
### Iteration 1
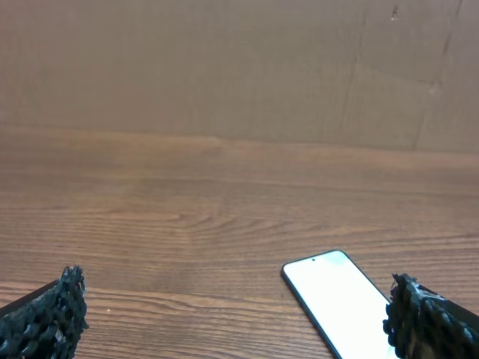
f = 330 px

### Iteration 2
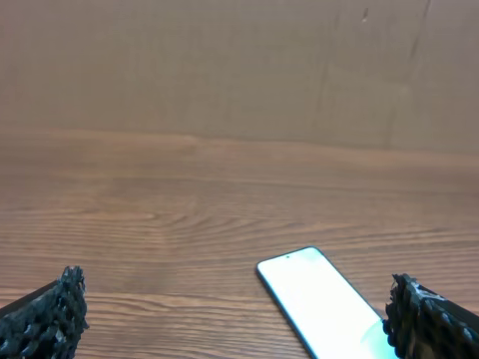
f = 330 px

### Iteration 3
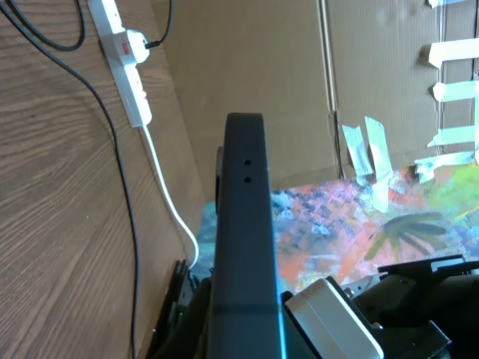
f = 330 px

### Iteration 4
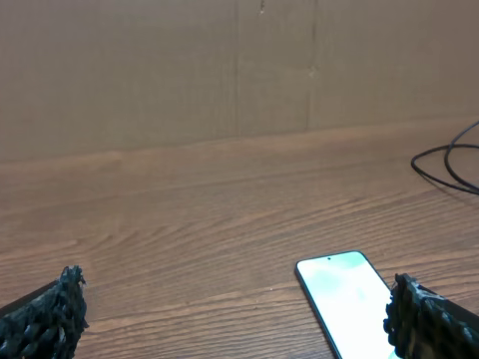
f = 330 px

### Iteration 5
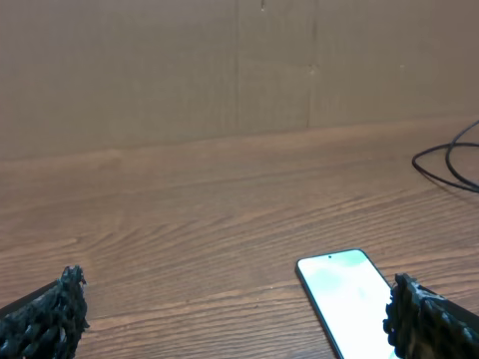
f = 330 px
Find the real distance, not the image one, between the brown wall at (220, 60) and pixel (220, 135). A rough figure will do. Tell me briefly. 14 cm or so.
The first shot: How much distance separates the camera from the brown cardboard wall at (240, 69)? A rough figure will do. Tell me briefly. About 57 cm.
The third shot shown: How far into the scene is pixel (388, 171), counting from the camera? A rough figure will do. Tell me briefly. Looks like 103 cm.
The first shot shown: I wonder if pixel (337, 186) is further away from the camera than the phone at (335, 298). Yes.
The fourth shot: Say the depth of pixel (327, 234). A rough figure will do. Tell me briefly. It's about 38 cm away.
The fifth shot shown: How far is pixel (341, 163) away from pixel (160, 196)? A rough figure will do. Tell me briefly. 29 cm
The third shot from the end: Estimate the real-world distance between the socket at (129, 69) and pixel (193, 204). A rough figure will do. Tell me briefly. It comes to 43 cm.
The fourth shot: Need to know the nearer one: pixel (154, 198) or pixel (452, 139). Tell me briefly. Pixel (154, 198) is in front.
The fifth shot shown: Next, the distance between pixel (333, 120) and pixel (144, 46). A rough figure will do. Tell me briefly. Best guess: 39 cm.
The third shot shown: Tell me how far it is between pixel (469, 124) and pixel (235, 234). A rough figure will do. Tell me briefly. ~115 cm
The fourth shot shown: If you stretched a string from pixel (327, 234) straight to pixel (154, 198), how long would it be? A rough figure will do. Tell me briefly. Approximately 24 cm.
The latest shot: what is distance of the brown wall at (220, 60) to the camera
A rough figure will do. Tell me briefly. Somewhere near 57 cm.
